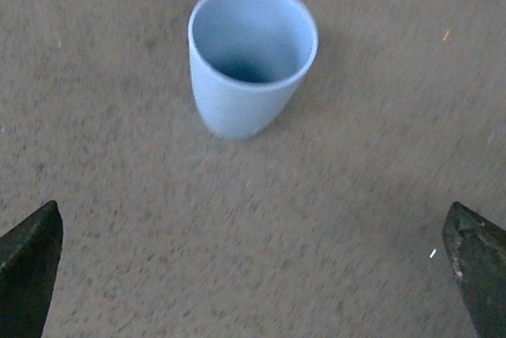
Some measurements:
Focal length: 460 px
[request] Does the TCP fall short of the blue cup located at (253, 36) after 600 millimetres along its heading?
[reply] no
[request] How far laterally do the gripper fingers have to travel to be aligned with the blue cup located at (253, 36)?
[reply] right by 26 millimetres
